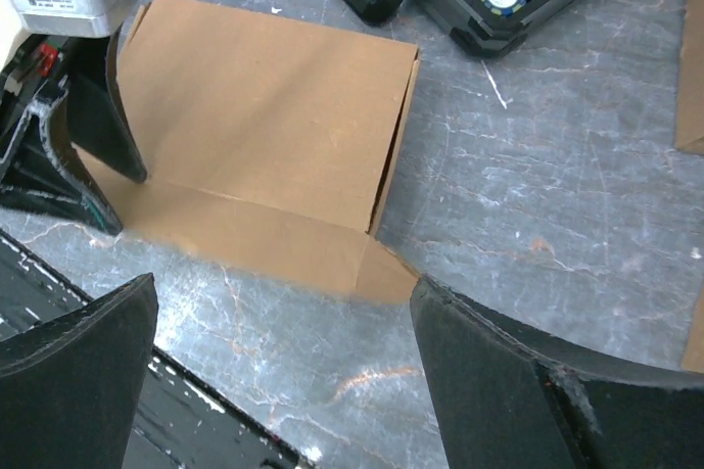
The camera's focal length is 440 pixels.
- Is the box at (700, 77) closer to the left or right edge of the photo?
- Right
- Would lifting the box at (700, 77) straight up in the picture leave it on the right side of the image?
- Yes
